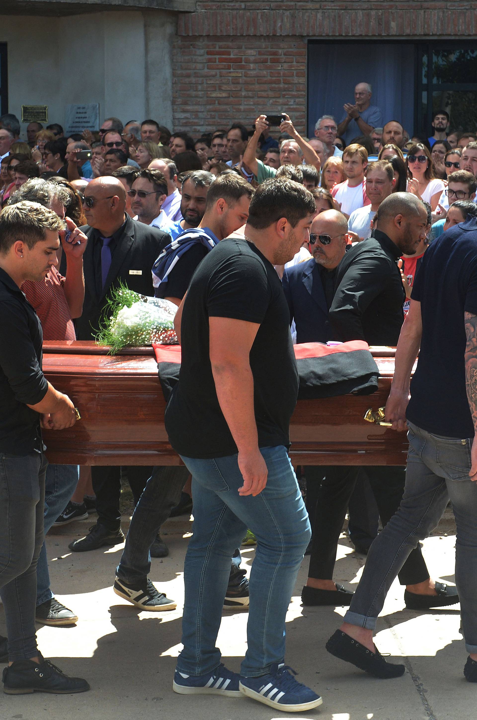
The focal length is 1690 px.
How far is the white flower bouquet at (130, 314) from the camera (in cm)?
700.8
